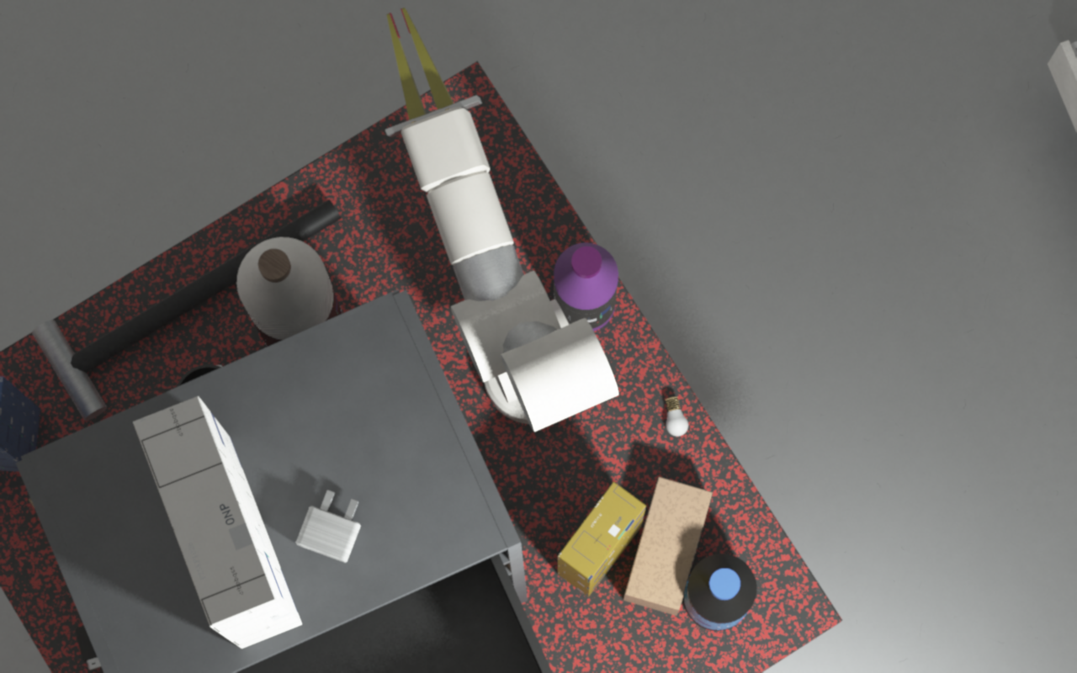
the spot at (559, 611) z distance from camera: 2.85 meters
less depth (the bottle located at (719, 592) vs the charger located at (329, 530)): the charger
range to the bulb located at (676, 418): 2.87 meters
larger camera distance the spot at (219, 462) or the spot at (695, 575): the spot at (695, 575)
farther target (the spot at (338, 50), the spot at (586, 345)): the spot at (338, 50)
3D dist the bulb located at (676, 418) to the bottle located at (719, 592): 0.23 meters
